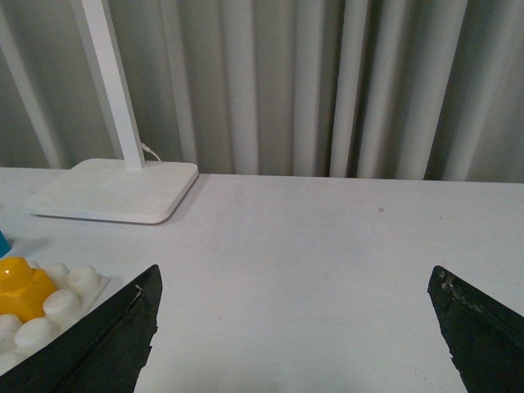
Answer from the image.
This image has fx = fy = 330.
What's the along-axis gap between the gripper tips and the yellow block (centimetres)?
11.2cm from the fingertips.
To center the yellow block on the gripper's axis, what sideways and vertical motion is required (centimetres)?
Move 20.3cm to the left and 12.0cm down to align with the yellow block.
